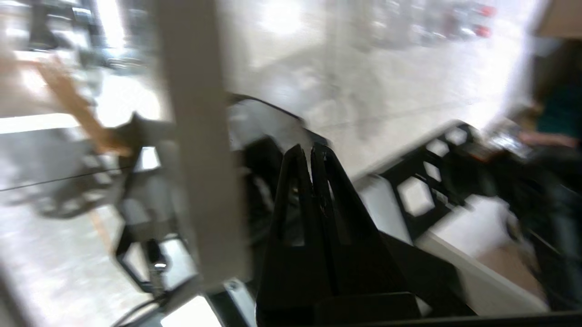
distance from camera to the surface at (36, 165): 767 mm.
viewer distance to the surface at (369, 185): 453 mm.
camera distance difference the surface at (94, 269) vs the surface at (218, 308): 514 mm.
the surface at (251, 29) → the surface at (94, 269) length: 853 mm.
Euclidean the surface at (36, 165)–the surface at (56, 149): 66 mm.
the surface at (251, 29) depth from viewpoint: 869 mm.
range to the surface at (56, 149): 768 mm.
the surface at (89, 262) z distance from camera: 875 mm.
